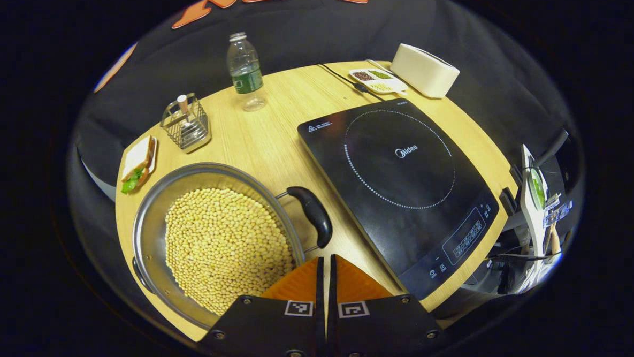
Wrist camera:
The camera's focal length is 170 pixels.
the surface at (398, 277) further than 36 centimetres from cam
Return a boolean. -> False
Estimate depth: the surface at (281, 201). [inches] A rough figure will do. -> Maybe 9 inches.
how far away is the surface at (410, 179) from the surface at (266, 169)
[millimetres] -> roughly 218 millimetres
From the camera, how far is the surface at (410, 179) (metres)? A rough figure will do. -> Maybe 0.21 metres.
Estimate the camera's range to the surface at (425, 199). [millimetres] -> That's 193 millimetres.
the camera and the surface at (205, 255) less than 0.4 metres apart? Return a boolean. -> True
